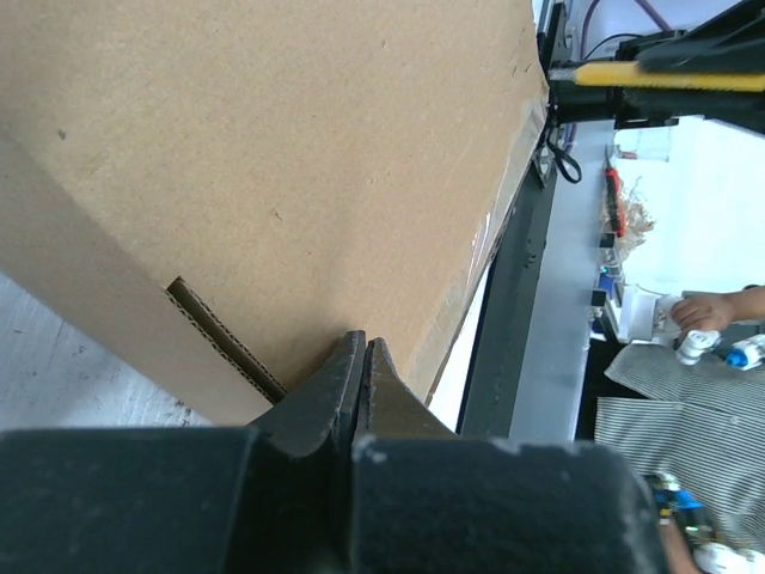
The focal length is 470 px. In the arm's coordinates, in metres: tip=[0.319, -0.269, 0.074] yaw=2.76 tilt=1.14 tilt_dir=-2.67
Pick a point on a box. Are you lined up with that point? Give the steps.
Box: pixel (243, 182)
Where the gripper would land, going straight down: (323, 338)
Offset right in the image ~ -0.028 m
Offset up in the image ~ 0.050 m
Image right, in the arm's axes = (cos(yaw), sin(yaw)) = (cos(2.76), sin(2.76)) = (-0.928, 0.372)
Image up, in the arm's axes = (-sin(yaw), cos(yaw)) = (-0.372, -0.928)
Move = offset right * image right + offset up * image up = -0.028 * (-0.928, 0.372) + 0.050 * (-0.372, -0.928) = (0.007, -0.057) m
New position = tip + move = (0.319, -0.269) + (0.007, -0.057) = (0.326, -0.326) m
Distance to move = sqrt(0.007**2 + (-0.057)**2) = 0.057 m
Lined up (within 0.02 m)? 0.057 >= 0.02, so no
